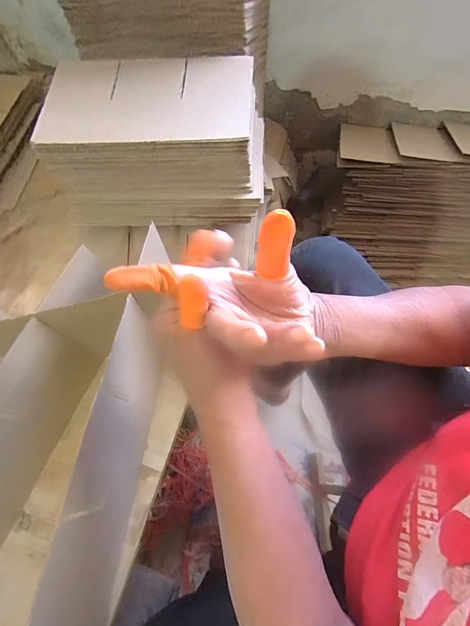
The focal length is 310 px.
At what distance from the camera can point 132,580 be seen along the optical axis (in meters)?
0.527

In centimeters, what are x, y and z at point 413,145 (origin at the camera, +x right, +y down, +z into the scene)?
(47.1, -44.3, 81.0)

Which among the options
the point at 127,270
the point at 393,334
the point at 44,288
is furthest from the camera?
the point at 44,288

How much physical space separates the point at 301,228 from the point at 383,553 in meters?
1.029

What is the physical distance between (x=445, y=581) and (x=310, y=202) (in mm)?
1079

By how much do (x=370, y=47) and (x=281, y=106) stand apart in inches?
9.27

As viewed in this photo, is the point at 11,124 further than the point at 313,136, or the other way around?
the point at 313,136

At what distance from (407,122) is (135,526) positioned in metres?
1.061

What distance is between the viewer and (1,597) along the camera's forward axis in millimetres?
425

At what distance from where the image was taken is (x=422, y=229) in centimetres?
81.4

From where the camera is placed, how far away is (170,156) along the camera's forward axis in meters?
0.486

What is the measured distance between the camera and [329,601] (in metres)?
0.244

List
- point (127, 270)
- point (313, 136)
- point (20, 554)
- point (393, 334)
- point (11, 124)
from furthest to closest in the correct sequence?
point (313, 136)
point (11, 124)
point (20, 554)
point (393, 334)
point (127, 270)

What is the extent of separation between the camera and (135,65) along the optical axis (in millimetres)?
534

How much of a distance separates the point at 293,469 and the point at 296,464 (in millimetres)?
16

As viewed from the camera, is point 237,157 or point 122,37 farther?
point 122,37

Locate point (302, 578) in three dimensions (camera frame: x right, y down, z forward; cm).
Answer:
(5.2, 20.3, 23.4)

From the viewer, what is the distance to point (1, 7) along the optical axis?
0.729 m

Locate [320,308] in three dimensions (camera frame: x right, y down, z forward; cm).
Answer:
(7.5, -0.4, 27.2)

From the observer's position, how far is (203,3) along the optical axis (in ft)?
1.648

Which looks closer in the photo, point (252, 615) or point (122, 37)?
point (252, 615)

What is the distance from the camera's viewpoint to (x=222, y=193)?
0.525m

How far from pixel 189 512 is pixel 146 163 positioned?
2.240 feet
